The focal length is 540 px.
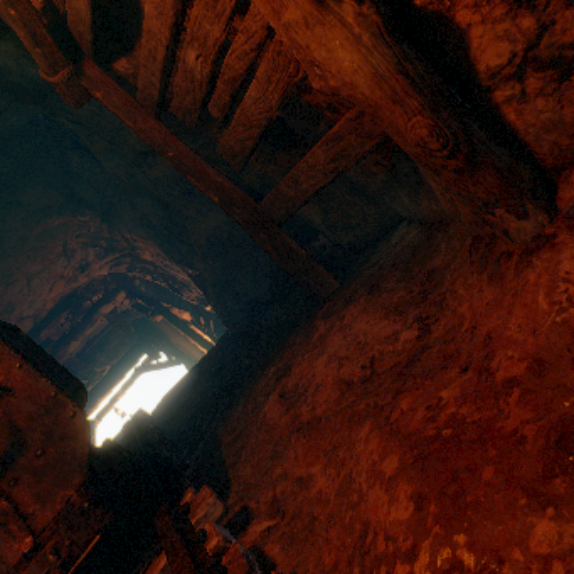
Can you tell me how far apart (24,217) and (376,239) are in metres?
6.96

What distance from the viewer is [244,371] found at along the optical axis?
227 inches

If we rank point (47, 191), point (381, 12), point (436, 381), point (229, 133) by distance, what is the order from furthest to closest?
point (47, 191)
point (229, 133)
point (436, 381)
point (381, 12)

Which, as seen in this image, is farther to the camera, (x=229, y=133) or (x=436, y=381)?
(x=229, y=133)

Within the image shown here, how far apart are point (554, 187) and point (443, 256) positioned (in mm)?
1099

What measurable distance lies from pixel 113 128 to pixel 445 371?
5.55m

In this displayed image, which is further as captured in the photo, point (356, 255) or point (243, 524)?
point (356, 255)

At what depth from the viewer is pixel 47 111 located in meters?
6.95

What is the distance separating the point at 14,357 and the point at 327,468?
5.23 ft

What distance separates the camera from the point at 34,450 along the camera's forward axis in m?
2.74

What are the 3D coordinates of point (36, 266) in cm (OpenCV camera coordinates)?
(-482, -49, 1071)

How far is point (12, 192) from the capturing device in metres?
8.84

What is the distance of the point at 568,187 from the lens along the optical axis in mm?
1916

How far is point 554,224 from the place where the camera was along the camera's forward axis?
2.03 metres

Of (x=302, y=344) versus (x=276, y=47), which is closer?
(x=276, y=47)

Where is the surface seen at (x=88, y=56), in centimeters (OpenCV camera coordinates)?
(-163, -190, 422)

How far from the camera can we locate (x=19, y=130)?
8.67 metres

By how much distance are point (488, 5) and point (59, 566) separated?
9.74 feet

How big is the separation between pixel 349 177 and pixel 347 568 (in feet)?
10.4

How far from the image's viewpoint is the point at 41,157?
29.0 ft

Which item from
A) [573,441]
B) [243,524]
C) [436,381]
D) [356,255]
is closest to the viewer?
[573,441]

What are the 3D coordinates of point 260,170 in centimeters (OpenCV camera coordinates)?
(-26, -117, 518)

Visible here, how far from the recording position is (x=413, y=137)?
2.00 m
